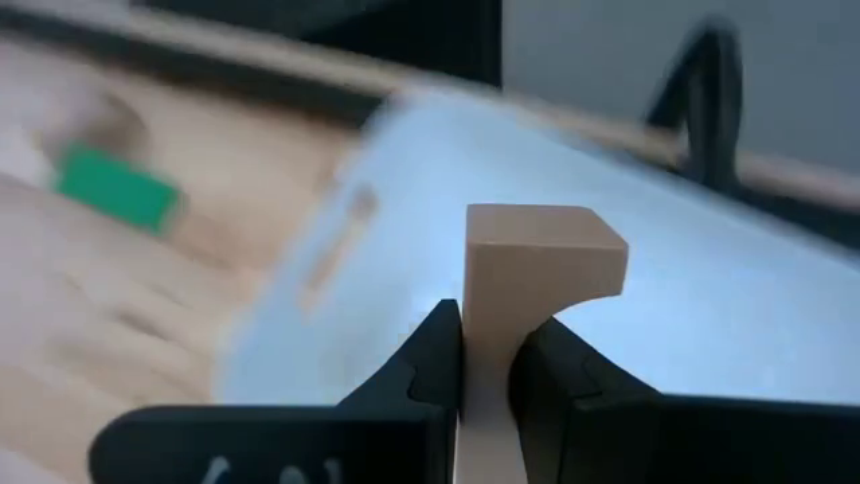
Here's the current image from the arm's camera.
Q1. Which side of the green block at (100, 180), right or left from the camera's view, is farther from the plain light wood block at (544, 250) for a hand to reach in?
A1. left

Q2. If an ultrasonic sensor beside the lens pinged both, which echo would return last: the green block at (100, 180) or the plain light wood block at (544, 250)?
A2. the green block

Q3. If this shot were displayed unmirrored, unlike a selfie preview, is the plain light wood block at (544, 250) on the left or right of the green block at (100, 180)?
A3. right

